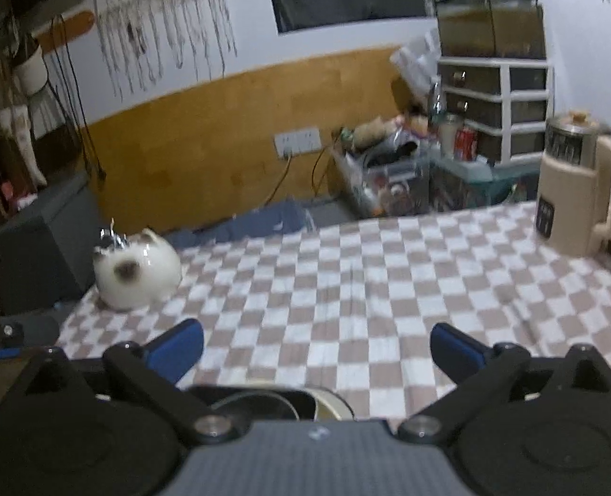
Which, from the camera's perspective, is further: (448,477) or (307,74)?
(307,74)

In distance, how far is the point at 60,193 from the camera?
40.76 inches

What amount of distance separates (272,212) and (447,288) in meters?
0.845

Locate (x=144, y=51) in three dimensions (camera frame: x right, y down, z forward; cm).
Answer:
(-59.7, -71.3, 105.3)

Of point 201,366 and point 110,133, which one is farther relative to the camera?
point 110,133

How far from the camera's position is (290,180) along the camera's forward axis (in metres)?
1.323

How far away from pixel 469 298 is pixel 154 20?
4.283 feet

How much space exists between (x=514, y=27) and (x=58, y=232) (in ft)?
4.817

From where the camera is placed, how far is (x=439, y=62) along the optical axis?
0.901 m

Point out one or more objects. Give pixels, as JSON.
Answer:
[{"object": "dark dish", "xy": [265, 403]}]

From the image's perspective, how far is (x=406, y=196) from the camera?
39.95 inches

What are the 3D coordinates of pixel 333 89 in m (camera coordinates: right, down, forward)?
(0.096, -0.567, 1.174)

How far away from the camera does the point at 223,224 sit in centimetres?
127.6

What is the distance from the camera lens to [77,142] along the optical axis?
3.729 ft

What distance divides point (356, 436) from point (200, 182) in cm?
134.2

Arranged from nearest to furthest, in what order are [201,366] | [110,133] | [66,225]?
1. [201,366]
2. [66,225]
3. [110,133]

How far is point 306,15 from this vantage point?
1083mm

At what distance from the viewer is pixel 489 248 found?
54.2cm
